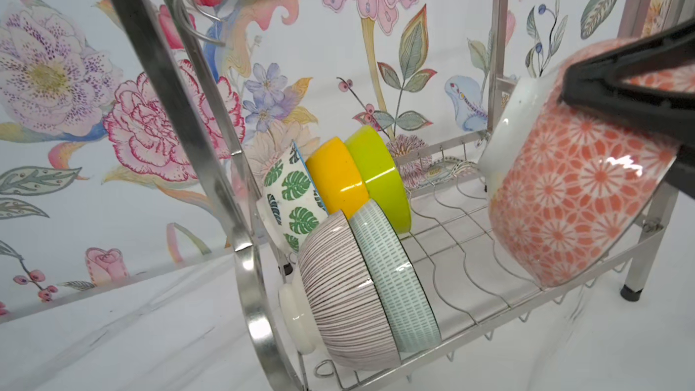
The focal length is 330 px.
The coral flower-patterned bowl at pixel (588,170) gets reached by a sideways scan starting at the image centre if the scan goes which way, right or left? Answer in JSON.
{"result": "right"}
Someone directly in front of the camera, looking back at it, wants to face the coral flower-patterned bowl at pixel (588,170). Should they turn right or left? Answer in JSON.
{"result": "left"}
